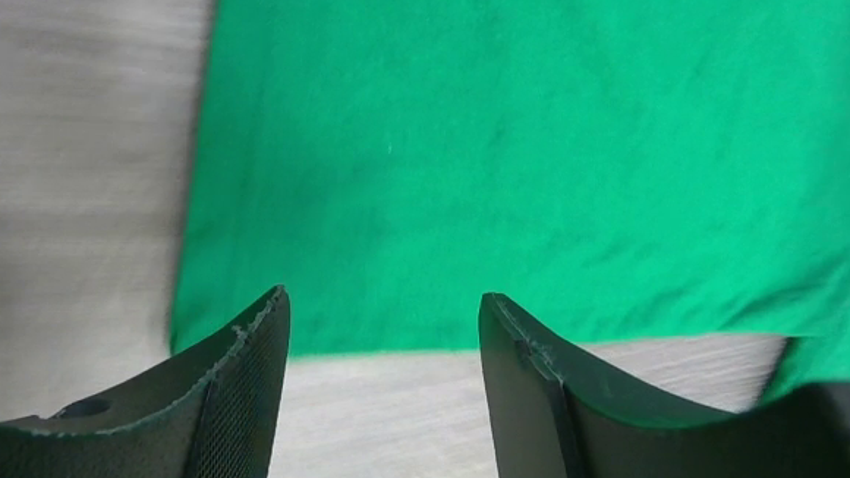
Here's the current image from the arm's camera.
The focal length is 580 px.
1. Along the viewing direction, how far away is the green cloth at column 578, row 97? Answer in mm. Answer in JSON.
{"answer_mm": 224}
2. Should the hand be moved left or right to match up with the green cloth at column 578, row 97? Answer in JSON.
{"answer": "right"}
